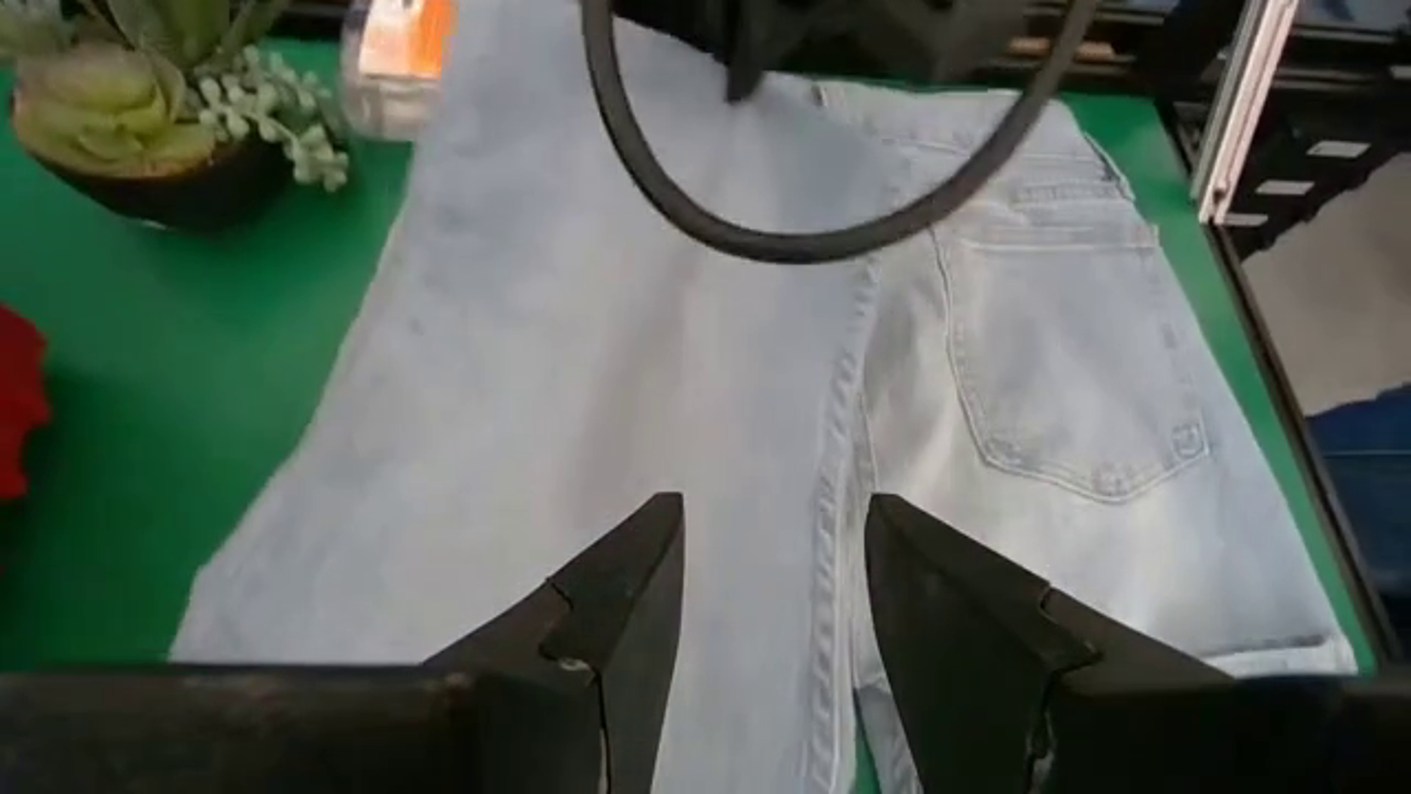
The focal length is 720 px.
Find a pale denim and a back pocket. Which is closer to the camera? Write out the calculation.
Pale denim: at (589, 365), depth ≈ 35.8 cm
Back pocket: at (1065, 338), depth ≈ 40.5 cm
Compare the depths: 35.8 < 40.5
Closer: pale denim
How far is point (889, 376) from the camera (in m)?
0.377
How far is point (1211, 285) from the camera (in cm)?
43.6
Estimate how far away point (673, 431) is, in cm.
34.9
